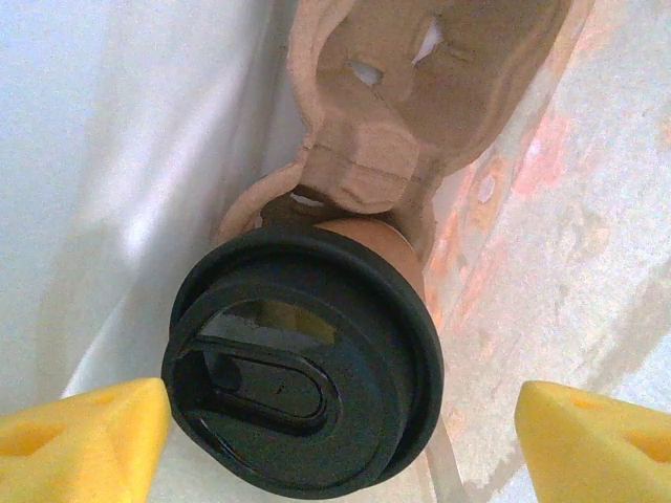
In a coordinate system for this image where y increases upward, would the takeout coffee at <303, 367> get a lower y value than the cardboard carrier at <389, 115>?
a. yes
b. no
a.
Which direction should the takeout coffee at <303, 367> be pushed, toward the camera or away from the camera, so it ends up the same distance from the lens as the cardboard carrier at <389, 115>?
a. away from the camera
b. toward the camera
a.
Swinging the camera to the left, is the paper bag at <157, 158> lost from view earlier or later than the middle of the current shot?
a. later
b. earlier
a.
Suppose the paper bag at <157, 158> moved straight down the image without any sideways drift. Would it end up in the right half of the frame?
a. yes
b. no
b.
